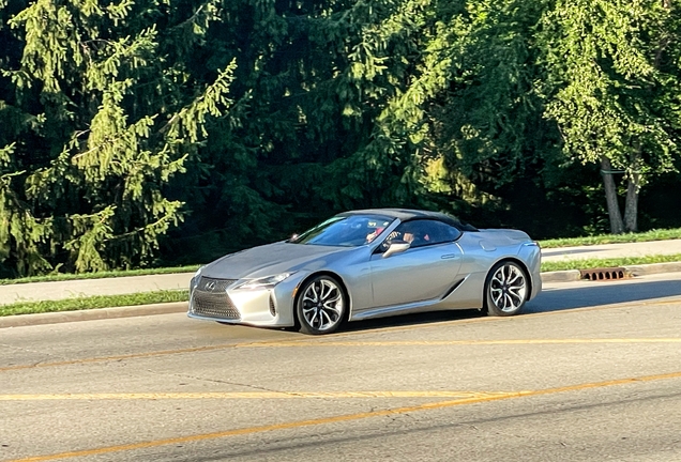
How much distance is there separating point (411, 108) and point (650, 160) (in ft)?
27.8

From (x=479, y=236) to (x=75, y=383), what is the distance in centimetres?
595

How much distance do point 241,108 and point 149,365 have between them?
23.3 metres

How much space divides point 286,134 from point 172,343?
25.3 meters

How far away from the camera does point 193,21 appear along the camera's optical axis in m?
33.5

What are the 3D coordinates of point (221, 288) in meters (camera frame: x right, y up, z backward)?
(-1.29, -0.62, -12.47)

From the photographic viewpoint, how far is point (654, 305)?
14750 mm

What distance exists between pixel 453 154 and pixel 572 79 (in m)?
6.23

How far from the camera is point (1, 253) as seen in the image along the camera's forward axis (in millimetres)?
29047

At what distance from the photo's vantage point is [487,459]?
276 inches

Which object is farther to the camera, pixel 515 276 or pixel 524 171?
pixel 524 171

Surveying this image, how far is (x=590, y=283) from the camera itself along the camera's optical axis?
18.3 meters

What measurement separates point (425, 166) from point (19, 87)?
622 inches

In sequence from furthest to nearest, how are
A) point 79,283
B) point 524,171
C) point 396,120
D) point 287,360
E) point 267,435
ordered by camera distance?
1. point 524,171
2. point 396,120
3. point 79,283
4. point 287,360
5. point 267,435

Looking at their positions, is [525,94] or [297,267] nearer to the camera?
[297,267]

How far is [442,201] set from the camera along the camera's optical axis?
143 feet

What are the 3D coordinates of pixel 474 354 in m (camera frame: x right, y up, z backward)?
(1.29, -1.19, -11.12)

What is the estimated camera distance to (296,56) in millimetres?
38750

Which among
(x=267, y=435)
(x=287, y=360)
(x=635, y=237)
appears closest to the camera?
(x=267, y=435)

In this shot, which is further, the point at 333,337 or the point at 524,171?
the point at 524,171

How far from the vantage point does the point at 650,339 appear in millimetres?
11812

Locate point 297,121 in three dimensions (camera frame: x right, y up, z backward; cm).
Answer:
(-143, 362, -3819)

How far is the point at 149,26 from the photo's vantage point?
33.8 meters
